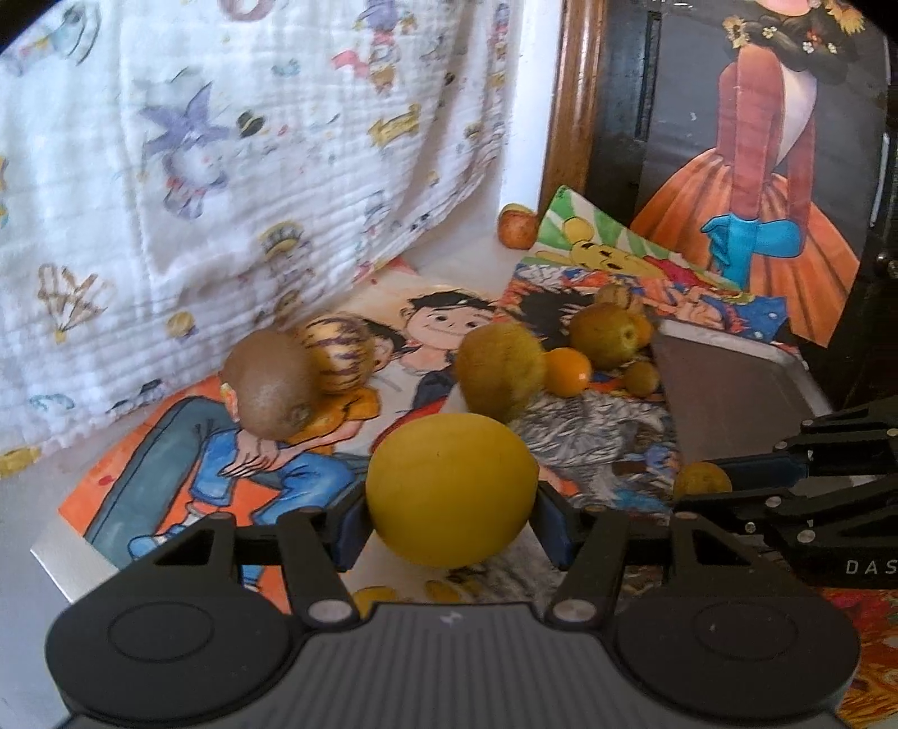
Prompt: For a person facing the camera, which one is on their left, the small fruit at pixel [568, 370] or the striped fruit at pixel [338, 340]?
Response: the small fruit

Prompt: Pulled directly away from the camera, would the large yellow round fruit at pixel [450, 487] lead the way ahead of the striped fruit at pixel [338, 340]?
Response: no

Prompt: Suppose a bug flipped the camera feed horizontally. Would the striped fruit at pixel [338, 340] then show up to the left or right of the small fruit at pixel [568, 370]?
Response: right

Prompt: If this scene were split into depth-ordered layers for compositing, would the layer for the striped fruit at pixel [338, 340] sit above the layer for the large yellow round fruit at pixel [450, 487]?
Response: no

